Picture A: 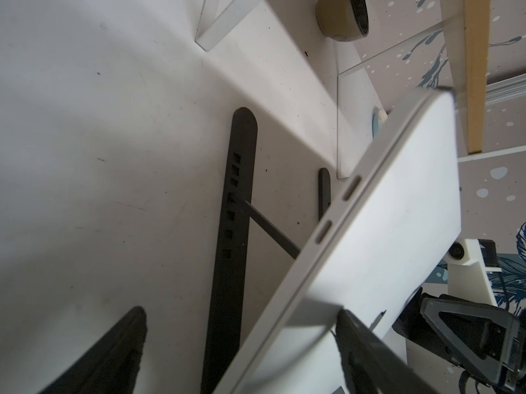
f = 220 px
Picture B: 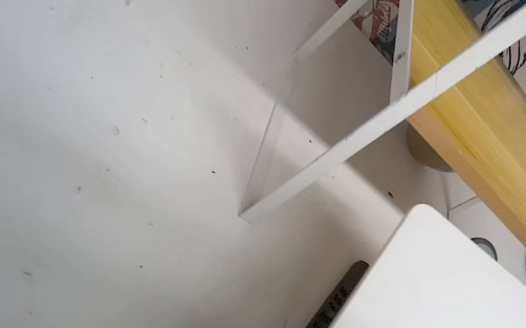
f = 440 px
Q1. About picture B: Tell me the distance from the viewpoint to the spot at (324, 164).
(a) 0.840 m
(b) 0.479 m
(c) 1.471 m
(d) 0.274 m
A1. (d) 0.274 m

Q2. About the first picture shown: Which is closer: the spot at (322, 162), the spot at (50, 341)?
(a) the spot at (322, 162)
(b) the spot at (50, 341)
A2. (b) the spot at (50, 341)

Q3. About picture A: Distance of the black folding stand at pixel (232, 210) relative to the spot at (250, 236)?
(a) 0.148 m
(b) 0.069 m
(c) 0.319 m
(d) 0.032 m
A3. (d) 0.032 m

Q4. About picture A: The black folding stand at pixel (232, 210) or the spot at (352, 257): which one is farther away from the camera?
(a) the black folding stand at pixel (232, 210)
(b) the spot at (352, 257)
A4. (a) the black folding stand at pixel (232, 210)

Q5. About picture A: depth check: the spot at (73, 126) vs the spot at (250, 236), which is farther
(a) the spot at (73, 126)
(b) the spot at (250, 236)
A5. (b) the spot at (250, 236)

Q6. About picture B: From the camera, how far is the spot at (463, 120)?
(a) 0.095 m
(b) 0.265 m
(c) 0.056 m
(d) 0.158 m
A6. (b) 0.265 m

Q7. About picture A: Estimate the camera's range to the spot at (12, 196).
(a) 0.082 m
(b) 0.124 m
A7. (a) 0.082 m

